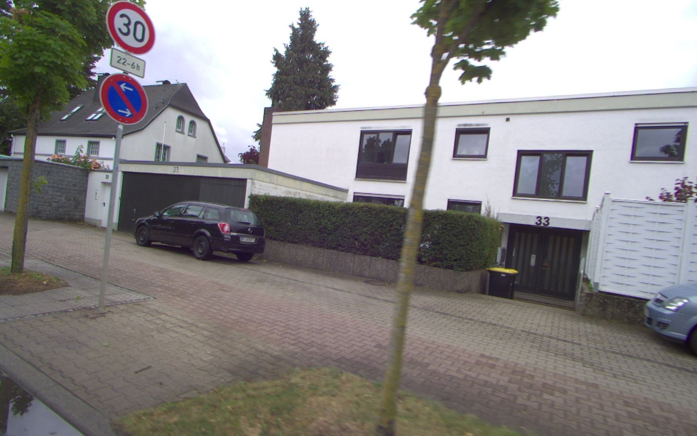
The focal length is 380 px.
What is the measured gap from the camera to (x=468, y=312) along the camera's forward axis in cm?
707

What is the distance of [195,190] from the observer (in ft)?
46.4

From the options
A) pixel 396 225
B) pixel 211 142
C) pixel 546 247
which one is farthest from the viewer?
pixel 211 142

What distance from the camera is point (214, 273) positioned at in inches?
318

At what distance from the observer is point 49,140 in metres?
29.2

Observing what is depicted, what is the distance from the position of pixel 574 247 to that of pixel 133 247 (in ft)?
46.2

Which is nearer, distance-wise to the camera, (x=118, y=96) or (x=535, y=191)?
(x=118, y=96)

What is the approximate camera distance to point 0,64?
517cm

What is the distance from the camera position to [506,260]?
14372mm

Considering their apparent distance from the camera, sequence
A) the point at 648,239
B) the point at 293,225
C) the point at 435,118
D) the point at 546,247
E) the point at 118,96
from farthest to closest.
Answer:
1. the point at 546,247
2. the point at 293,225
3. the point at 648,239
4. the point at 118,96
5. the point at 435,118

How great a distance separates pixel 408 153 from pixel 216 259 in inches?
376

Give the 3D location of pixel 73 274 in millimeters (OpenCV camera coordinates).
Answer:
(-4890, 969, 6697)

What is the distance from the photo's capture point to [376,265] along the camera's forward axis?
10090mm

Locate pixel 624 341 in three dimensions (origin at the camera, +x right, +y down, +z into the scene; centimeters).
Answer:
(443, 191, 621)

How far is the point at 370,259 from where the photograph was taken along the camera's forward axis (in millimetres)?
10262

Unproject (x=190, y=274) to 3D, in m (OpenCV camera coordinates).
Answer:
(-3.24, 1.12, 7.76)

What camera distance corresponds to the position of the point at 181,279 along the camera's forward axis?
7.21 meters

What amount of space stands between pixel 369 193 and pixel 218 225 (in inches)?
347

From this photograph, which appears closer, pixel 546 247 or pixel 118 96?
pixel 118 96

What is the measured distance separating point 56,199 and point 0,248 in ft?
32.5

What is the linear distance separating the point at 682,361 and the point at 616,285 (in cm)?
236

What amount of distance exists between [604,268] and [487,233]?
9.01ft
